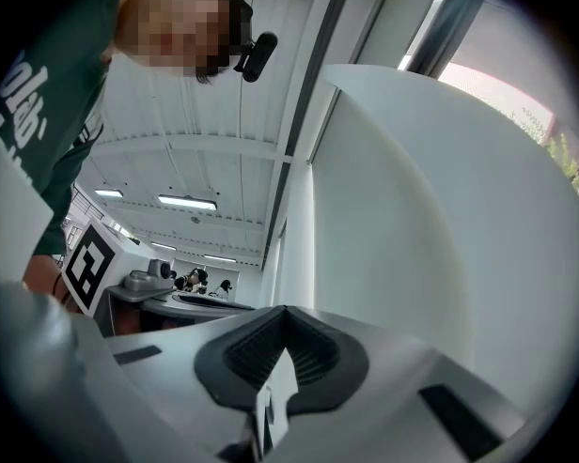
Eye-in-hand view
How far into the scene is the point at (348, 237), counting from the camera?
a: 0.58 m b: 0.35 m c: 0.13 m d: 0.21 m
a

Looking at this photo, is the point at (185, 232) farther from the camera than the point at (215, 223)?
a: No b: Yes
b

I'd like the distance from the camera to the point at (387, 172).
a: 0.38 m b: 0.21 m
a

For this image, determine the depth of the point at (165, 222).
a: 2.24 m b: 3.20 m
b

What distance separates the point at (284, 200) from the camera?
a: 2.05 m b: 0.54 m c: 1.05 m d: 3.97 m
a

How far does the point at (370, 120) lie from the point of view of this shot?
a: 0.88 m b: 0.46 m c: 1.69 m
b

Find the distance between the point at (185, 232) and the point at (370, 120).
a: 11.36 m b: 4.72 m c: 17.64 m d: 7.32 m
b

